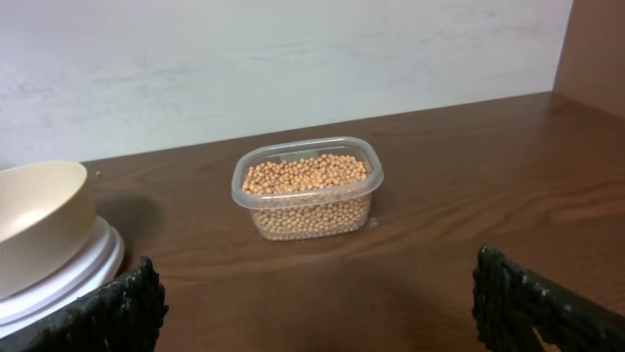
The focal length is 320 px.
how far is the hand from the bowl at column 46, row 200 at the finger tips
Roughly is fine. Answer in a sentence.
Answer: The gap between the jaw tips and the bowl at column 46, row 200 is about 41 cm.
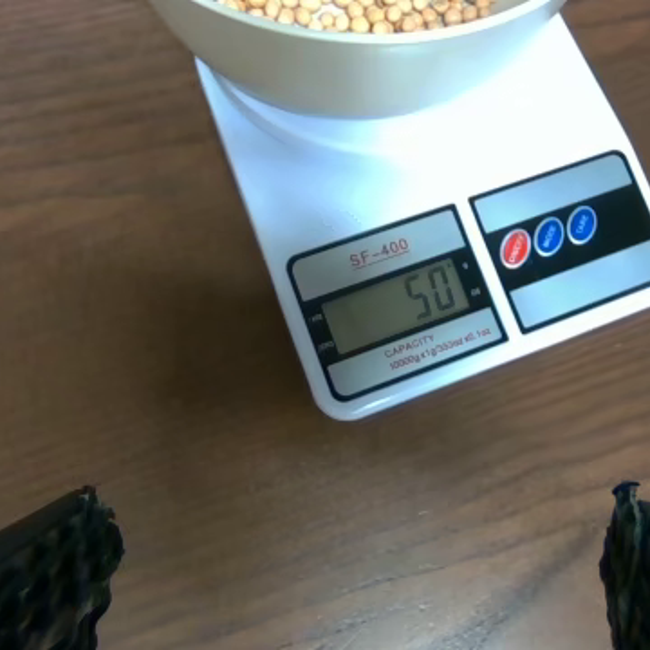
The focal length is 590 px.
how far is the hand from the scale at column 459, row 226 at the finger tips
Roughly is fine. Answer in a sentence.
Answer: The gap between the jaw tips and the scale at column 459, row 226 is about 15 cm.
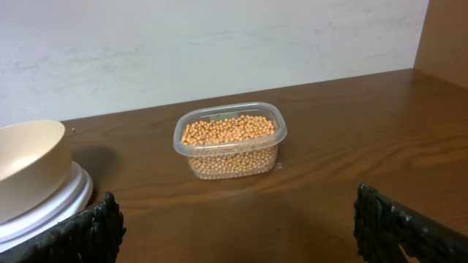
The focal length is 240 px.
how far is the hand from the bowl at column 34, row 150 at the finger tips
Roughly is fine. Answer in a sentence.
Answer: The gap between the jaw tips and the bowl at column 34, row 150 is about 41 cm.
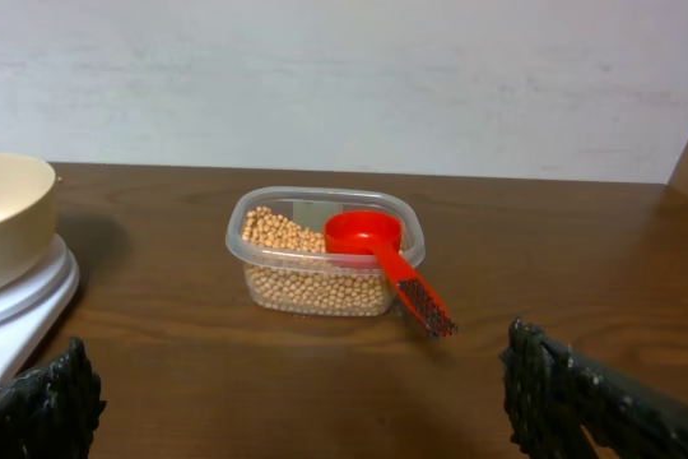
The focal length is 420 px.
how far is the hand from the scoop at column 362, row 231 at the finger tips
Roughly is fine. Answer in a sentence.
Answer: The gap between the jaw tips and the scoop at column 362, row 231 is about 28 cm.
